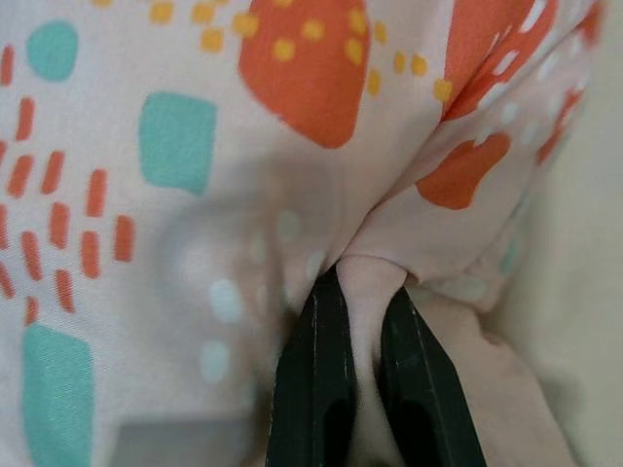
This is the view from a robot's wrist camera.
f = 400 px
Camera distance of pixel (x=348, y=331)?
~7.4 centimetres
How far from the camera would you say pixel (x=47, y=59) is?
~6.4 centimetres
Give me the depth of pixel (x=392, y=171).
~8.3 centimetres
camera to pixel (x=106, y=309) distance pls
~6.6 centimetres
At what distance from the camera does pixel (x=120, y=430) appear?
~7.0 centimetres
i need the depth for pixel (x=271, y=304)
~7.6 centimetres
